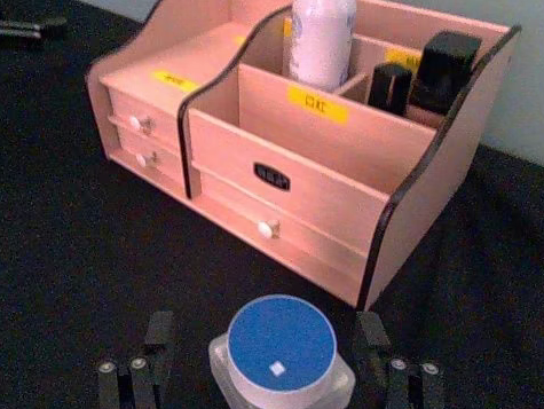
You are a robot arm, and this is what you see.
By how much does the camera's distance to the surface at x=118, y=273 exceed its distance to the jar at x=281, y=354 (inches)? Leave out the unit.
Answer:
4.1
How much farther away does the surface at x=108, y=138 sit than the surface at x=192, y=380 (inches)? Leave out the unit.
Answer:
5.6
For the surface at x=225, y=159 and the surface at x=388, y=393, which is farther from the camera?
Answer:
surface at x=225, y=159
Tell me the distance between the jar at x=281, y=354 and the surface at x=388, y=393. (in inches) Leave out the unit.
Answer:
3.6
